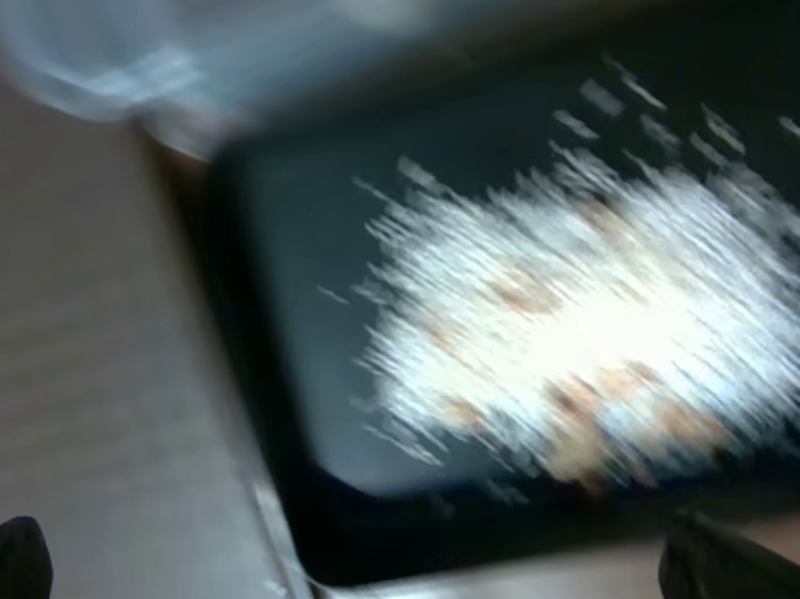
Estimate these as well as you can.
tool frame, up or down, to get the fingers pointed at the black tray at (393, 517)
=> Down
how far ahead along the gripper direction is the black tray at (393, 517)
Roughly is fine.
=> 156 millimeters
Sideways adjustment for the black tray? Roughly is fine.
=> Right: 22 millimeters
